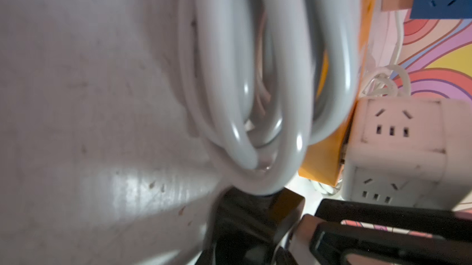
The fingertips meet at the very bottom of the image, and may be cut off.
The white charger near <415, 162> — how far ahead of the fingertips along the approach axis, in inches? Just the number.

0.9

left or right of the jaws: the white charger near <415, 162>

right

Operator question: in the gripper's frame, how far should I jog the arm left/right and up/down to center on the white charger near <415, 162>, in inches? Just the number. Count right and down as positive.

3.5, -1.6

